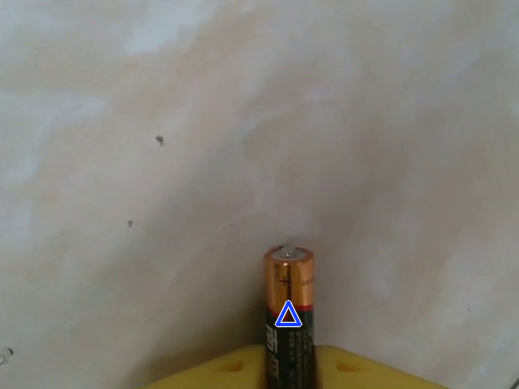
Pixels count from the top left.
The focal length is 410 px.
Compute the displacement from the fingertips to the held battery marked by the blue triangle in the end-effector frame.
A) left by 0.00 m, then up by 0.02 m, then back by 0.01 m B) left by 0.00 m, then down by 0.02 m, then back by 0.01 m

A

